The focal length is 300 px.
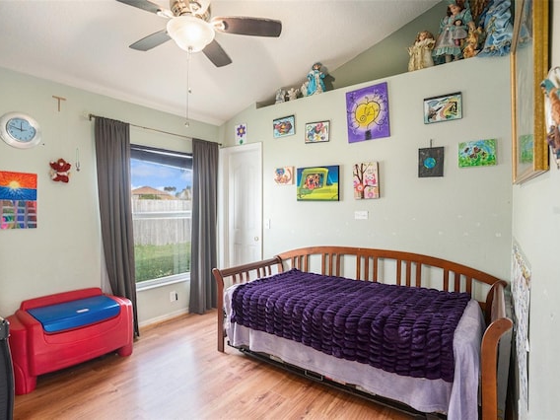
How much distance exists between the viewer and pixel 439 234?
2531 mm

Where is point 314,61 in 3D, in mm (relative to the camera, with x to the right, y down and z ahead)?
(351, -1534, 3142)

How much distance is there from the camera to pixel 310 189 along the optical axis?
10.7 ft

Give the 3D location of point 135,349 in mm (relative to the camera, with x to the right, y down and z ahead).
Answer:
(-1330, 1285, 2759)

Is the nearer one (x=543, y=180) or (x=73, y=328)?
(x=543, y=180)

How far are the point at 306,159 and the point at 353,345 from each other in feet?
6.54

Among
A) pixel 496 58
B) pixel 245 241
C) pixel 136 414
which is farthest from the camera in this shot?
pixel 245 241

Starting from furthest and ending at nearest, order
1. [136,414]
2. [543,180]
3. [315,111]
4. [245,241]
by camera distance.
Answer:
[245,241]
[315,111]
[136,414]
[543,180]

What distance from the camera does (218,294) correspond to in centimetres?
273

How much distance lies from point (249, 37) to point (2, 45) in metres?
1.85

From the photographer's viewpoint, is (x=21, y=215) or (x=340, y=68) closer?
(x=21, y=215)

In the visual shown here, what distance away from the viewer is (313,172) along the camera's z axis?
10.6 ft

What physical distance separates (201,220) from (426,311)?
262cm

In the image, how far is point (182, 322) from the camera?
3.40 metres

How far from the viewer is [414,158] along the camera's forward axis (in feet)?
8.68

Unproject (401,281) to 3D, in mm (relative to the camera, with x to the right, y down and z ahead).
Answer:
(1075, 632, 2703)

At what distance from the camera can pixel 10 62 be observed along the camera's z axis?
2310 mm

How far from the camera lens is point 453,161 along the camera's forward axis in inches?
96.9

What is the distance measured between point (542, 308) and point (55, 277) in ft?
10.5

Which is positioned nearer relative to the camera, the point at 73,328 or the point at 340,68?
the point at 73,328

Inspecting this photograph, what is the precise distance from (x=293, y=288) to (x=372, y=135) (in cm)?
158

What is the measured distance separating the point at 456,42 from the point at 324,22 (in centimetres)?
108

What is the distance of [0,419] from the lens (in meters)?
1.53
